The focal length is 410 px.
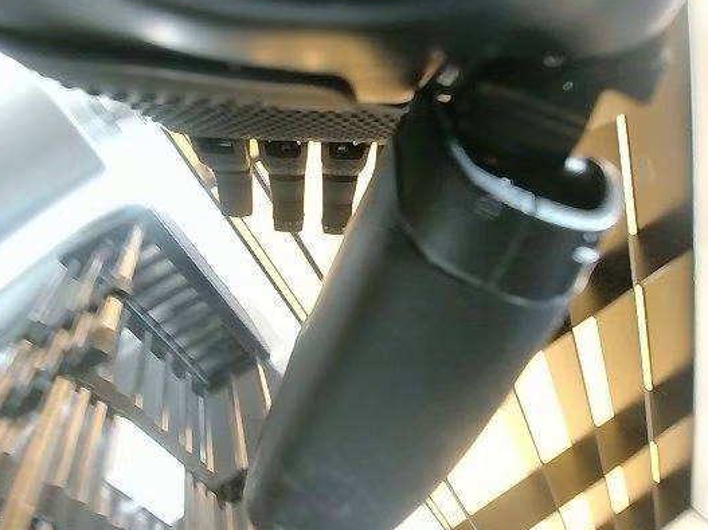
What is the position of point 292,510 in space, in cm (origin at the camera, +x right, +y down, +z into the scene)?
(-1.4, 5.4, 9.0)

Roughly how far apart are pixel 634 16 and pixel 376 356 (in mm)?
55

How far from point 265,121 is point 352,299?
3.9cm

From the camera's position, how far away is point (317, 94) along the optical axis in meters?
0.065

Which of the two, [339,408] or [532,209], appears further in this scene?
[339,408]

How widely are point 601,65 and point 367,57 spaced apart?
0.099 feet

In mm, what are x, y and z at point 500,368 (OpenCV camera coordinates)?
(23, 17, 66)

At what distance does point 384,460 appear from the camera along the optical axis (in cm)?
7.9

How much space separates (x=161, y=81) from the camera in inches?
2.45

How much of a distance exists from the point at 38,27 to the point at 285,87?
0.031 meters

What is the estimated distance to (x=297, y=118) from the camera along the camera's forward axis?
0.247 feet

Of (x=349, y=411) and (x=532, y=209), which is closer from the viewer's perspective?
(x=532, y=209)

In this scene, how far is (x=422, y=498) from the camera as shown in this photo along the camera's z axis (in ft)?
0.288

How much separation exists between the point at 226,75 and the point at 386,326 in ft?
0.144

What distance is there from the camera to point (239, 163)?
12.4cm

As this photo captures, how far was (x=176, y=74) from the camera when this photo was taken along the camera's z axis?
60mm

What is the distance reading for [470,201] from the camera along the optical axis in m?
0.051

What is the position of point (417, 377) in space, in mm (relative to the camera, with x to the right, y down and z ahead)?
(10, 18, 65)

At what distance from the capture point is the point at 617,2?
0.046 m

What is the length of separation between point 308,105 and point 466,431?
0.211ft
